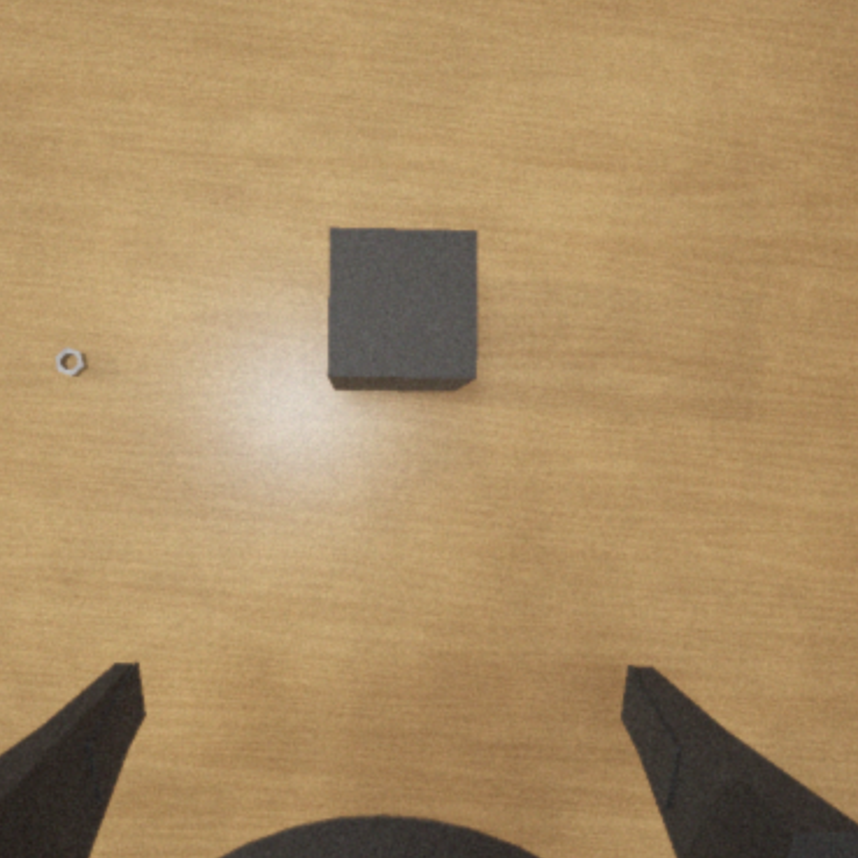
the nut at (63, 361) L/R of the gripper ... left
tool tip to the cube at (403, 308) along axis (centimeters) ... 8.6
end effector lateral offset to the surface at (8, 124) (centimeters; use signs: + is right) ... -15.0
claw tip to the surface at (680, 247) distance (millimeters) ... 211
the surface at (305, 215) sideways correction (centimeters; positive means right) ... -3.1
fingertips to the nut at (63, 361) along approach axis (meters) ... 0.122
